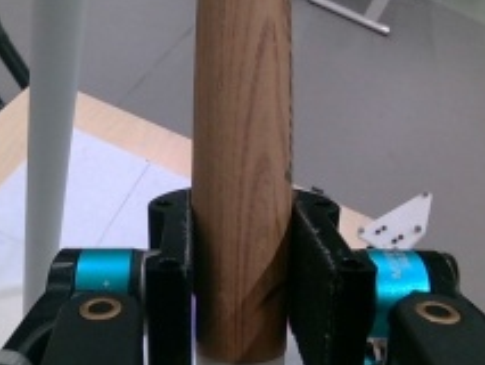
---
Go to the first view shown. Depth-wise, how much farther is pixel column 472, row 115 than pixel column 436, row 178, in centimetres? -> Approximately 57cm.
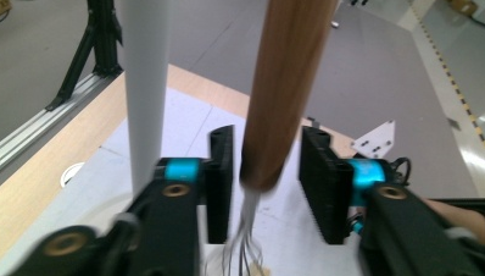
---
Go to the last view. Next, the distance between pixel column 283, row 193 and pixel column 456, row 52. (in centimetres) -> Approximately 440cm.
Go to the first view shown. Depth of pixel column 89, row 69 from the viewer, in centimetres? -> Approximately 183cm.
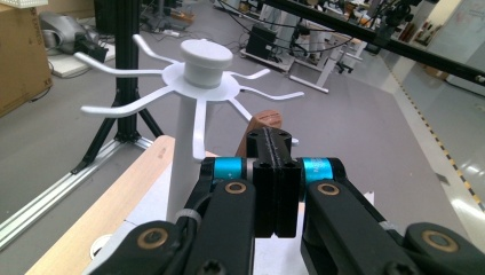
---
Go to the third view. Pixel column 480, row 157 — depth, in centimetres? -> Approximately 287cm.
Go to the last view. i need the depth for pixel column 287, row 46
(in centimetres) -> Approximately 334cm.
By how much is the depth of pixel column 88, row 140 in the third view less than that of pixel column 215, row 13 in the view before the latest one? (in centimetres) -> 79cm.
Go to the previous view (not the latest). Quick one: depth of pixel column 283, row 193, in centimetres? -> Approximately 48cm.
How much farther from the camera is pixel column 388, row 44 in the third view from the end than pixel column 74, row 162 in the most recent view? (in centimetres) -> 171cm.
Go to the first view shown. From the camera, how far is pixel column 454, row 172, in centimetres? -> Approximately 221cm.
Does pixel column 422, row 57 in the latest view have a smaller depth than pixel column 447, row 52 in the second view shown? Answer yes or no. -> Yes.
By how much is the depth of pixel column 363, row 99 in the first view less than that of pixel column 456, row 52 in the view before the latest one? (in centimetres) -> 117cm.
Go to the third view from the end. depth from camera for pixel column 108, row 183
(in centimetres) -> Approximately 60cm.
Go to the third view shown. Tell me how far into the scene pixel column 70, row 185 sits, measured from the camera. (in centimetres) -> Approximately 116cm.
